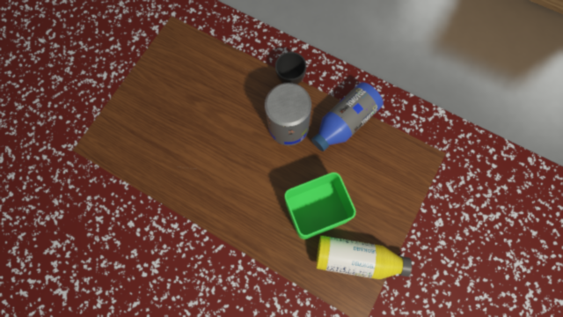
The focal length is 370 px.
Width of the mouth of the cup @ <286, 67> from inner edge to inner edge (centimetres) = 5.2 centimetres
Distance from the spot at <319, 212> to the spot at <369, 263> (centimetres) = 12.1 centimetres
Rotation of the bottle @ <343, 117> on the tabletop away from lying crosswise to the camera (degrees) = 44 deg
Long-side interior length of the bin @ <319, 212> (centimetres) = 9.0 centimetres
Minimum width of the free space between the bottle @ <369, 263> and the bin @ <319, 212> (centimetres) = 0.5 centimetres
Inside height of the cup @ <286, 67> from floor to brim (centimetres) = 4.3 centimetres
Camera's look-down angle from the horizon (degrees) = 75 deg
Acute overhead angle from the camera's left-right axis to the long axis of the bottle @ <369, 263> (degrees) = 9 deg
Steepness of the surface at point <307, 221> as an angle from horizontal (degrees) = 0 deg
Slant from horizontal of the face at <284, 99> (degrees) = 0 deg
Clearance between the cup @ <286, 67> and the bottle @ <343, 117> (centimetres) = 8.0 centimetres
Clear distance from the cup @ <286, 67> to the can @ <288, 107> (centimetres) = 3.6 centimetres
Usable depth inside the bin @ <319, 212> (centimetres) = 7.1 centimetres
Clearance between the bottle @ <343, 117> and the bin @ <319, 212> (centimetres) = 4.9 centimetres
